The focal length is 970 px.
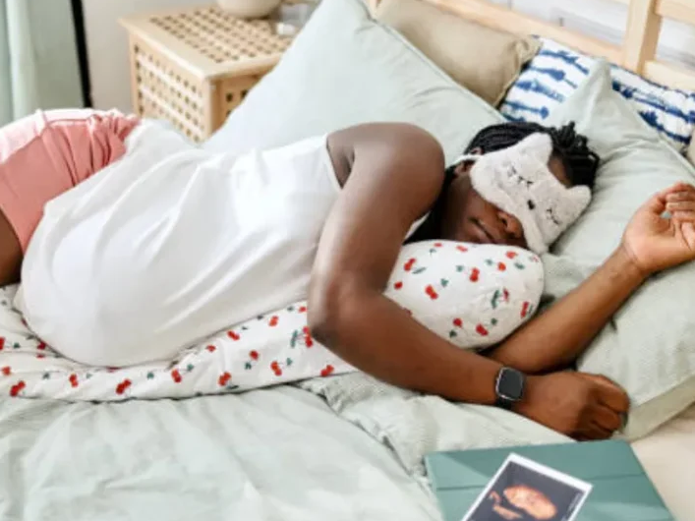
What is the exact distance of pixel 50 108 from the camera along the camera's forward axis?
2.73 meters

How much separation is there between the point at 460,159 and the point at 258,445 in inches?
22.0

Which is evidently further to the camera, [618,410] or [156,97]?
[156,97]

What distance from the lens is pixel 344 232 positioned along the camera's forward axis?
1343 millimetres

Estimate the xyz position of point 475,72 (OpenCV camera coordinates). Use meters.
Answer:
(0.24, -0.35, 1.84)

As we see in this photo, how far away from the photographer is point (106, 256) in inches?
55.4

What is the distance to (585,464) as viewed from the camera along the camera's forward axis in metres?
1.23

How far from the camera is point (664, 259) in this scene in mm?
1340

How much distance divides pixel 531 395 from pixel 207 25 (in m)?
1.58

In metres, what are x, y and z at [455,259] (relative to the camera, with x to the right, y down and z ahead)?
(0.15, 0.00, 1.40)

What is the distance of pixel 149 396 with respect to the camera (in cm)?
140

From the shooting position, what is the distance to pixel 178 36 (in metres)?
2.47

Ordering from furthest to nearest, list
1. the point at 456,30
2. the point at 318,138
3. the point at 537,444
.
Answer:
the point at 456,30 → the point at 318,138 → the point at 537,444

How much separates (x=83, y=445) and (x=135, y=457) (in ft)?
0.25

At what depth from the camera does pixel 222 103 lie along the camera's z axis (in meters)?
2.30

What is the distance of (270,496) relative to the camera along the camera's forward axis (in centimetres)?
118

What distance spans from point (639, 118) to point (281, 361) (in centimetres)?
70

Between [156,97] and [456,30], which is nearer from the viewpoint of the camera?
[456,30]

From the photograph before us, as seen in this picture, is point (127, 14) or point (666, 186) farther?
point (127, 14)

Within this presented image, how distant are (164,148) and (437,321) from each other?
562mm

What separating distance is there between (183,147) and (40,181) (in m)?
0.26

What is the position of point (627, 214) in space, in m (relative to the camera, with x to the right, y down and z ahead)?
(0.41, -0.07, 1.44)

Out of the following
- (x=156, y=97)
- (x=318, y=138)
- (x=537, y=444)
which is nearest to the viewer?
(x=537, y=444)
